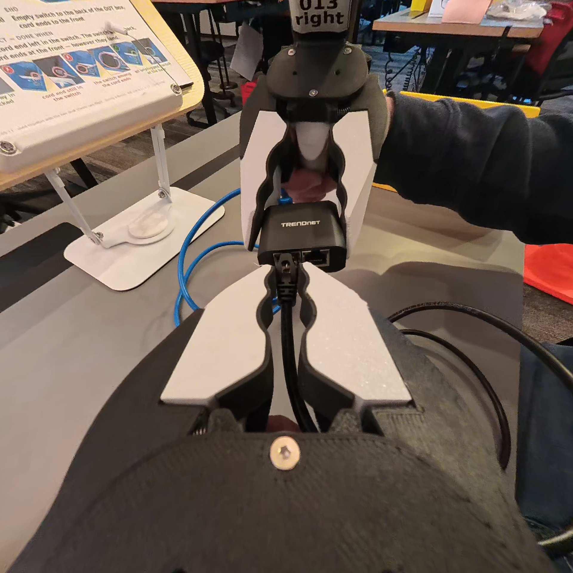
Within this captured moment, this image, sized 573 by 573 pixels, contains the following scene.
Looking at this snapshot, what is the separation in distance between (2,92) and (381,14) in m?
6.15

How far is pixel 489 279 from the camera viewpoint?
330mm

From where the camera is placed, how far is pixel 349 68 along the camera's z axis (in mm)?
168

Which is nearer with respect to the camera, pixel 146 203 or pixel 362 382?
pixel 362 382

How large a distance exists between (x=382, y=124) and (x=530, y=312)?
55.97 inches

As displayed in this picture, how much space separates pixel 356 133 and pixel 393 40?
6.146 ft

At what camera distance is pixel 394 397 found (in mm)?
63

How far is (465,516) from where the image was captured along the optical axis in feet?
0.14

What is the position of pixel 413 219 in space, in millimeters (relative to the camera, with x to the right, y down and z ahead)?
(217, -115, 411)

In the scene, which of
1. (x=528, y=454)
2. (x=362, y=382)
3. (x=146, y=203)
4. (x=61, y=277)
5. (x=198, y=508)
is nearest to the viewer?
(x=198, y=508)

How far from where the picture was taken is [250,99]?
17.8 cm

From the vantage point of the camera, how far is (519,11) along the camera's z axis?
1159mm

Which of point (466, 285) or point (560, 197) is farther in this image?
point (466, 285)

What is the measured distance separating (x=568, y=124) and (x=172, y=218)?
19.61 inches

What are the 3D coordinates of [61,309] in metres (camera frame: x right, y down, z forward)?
(-0.296, 0.030, 0.317)

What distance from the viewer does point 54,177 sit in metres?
0.26

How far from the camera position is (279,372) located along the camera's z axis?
0.26m

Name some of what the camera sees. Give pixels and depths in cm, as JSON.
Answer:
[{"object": "printed tag", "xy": [319, 15], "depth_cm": 16.0}, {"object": "instruction board", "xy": [77, 77], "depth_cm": 25.5}, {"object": "switch", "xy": [300, 229], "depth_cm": 14.9}, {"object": "black plug", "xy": [286, 274], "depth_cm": 13.4}]
